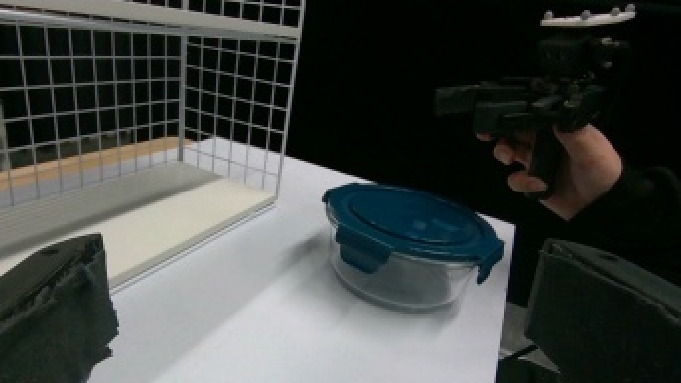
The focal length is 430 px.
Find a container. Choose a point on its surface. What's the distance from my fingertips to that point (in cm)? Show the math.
Where the fingertips would meet: at (314, 266), depth: about 11.4 cm
Container: at (413, 243), depth: about 33.5 cm
Ahead = object depth - fingertip depth = 33.5 - 11.4 = 22.1 cm
Right of the fingertips: about 9.6 cm
Down from the fingertips: about -0.4 cm
Straight-line distance = sqrt(ahead^2 + right^2 + down^2) = sqrt(22.1^2 + 9.6^2 + (-0.4)^2) = 24.1 cm
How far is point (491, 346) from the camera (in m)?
0.337
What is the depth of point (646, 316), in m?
0.065
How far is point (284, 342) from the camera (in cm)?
30.8
